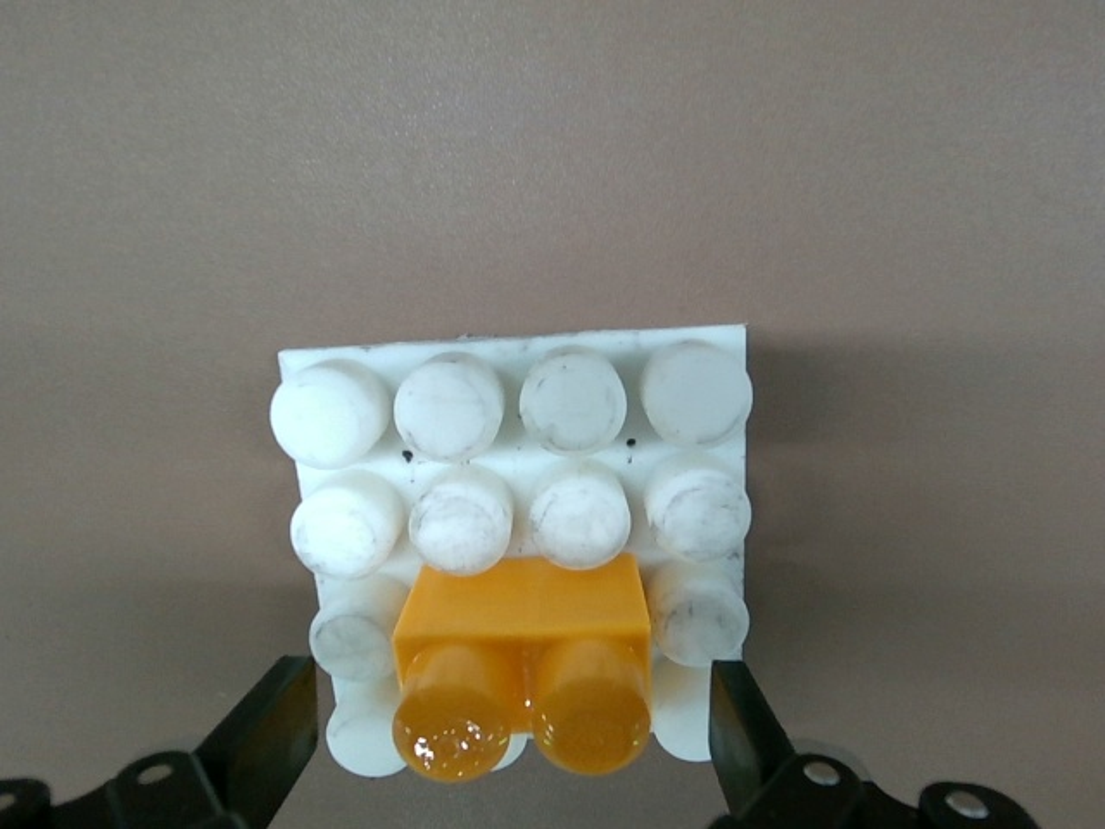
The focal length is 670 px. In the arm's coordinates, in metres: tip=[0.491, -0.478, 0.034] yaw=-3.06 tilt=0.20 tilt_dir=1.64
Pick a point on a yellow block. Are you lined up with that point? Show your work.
Yellow block: pixel (522, 664)
Spot straight below the gripper: (515, 675)
Offset right in the picture ≈ 0.002 m
Offset up in the picture ≈ 0.005 m
Picture right, in the arm's axes = (cos(yaw), sin(yaw)) = (cos(-3.06), sin(-3.06)) = (-0.997, -0.082)
Picture up, in the arm's axes = (-sin(yaw), cos(yaw)) = (0.082, -0.997)
Move = offset right × picture right + offset up × picture up = 0.002 × (-0.997, -0.082) + 0.005 × (0.082, -0.997) = (-0.002, -0.005) m
Goal = tip + move = (0.491, -0.478) + (-0.002, -0.005) = (0.489, -0.483) m
Length of the move = √((-0.002)² + (-0.005)²) = 0.005 m
Lined up (within 0.02 m)? 0.005 < 0.02, so yes
